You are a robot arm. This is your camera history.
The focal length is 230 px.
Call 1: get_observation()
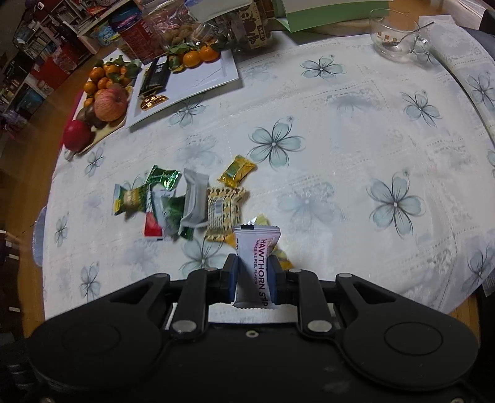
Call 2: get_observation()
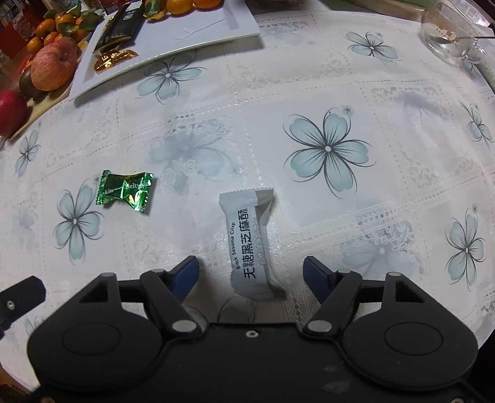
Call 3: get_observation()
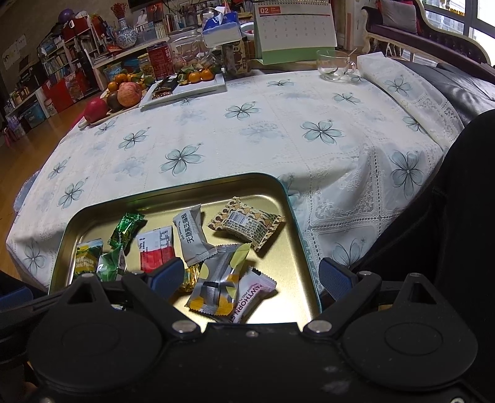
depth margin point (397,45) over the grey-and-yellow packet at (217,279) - 1261mm.
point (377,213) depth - 315mm.
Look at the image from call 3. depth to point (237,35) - 497mm.
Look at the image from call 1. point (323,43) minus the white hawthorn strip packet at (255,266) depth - 228mm.
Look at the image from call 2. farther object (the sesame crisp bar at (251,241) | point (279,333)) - The sesame crisp bar at (251,241).
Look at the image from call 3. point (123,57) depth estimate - 1898mm.
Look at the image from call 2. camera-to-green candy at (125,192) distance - 170mm.
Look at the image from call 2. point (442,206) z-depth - 168mm.
